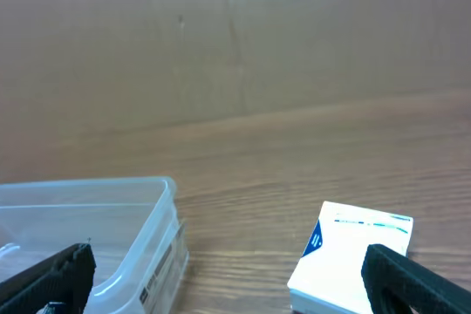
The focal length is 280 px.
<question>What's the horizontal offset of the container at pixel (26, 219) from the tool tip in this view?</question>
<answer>Left 10.8in.</answer>
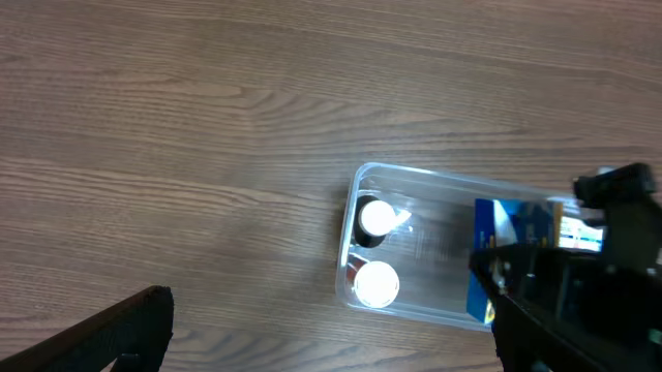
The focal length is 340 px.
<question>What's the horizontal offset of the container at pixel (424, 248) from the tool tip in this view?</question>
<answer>Right 4.4in.</answer>
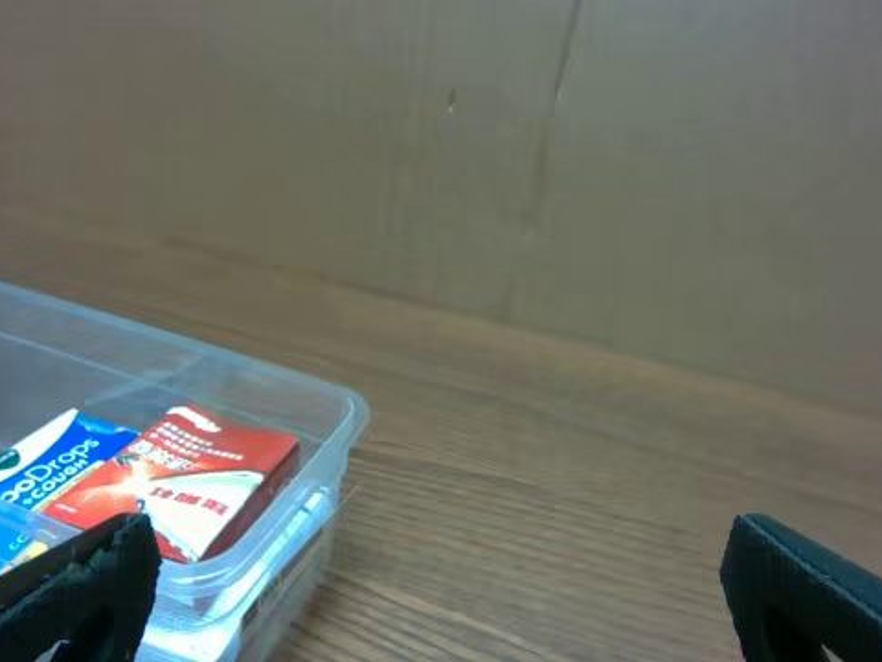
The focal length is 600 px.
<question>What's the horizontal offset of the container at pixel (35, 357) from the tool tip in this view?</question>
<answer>Left 9.8in.</answer>
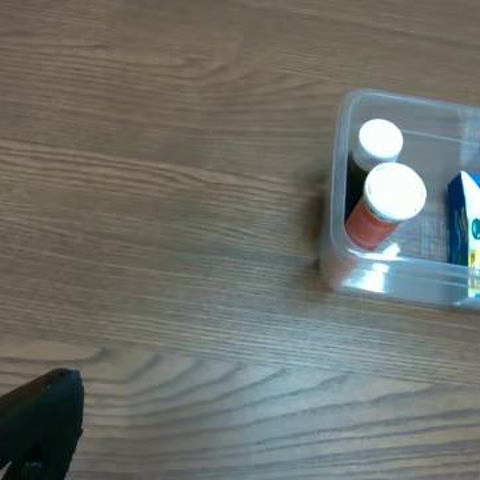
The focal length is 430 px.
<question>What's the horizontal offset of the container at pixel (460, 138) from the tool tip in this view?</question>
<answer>Right 5.4in.</answer>
